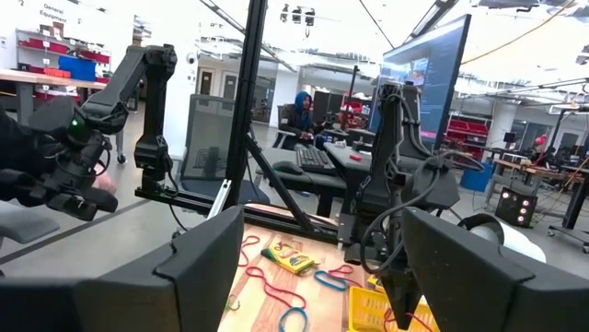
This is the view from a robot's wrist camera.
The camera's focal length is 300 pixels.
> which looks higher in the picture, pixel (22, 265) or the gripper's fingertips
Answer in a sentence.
In the picture, the gripper's fingertips appear higher than pixel (22, 265).
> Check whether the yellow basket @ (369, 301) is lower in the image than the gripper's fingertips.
Yes.
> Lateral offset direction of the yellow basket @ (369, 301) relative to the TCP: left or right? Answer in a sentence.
With respect to the fingers, the yellow basket @ (369, 301) is located on the right.
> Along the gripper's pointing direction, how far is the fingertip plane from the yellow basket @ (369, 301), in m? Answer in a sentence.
The fingertips would come level with the yellow basket @ (369, 301) after a forward move of 0.285 m.
